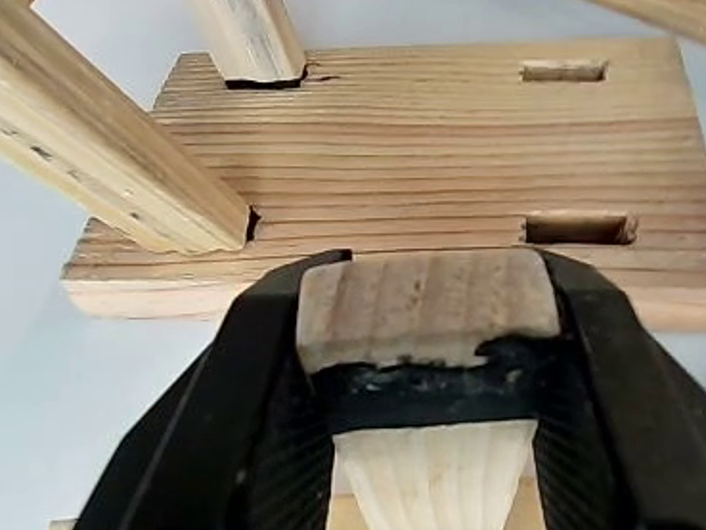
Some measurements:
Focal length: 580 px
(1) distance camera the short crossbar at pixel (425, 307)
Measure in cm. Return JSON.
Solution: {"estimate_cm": 7.0}
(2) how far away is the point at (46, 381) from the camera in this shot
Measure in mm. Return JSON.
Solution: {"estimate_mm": 232}
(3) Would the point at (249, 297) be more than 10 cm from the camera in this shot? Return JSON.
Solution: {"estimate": false}
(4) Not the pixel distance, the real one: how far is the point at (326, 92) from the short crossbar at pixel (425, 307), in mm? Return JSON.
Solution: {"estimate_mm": 212}
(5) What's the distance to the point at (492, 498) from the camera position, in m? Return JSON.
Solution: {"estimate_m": 0.098}
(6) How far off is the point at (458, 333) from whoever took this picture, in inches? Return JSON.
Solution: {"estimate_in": 2.6}
